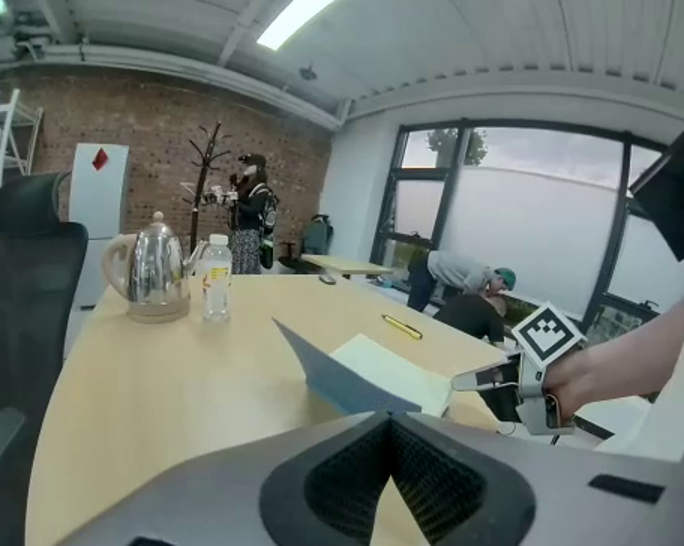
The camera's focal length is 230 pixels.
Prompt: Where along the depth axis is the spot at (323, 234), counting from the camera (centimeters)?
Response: Around 333.3 cm.

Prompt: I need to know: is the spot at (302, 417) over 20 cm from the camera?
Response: yes

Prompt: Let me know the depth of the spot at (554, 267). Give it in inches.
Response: Around 59.1 in.

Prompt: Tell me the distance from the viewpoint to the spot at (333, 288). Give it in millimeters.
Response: I'd say 979 mm.

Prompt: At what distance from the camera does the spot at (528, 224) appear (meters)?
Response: Roughly 1.702 m from the viewpoint.

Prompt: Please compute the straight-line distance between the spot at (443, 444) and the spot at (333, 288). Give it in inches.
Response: Close to 36.2 in.

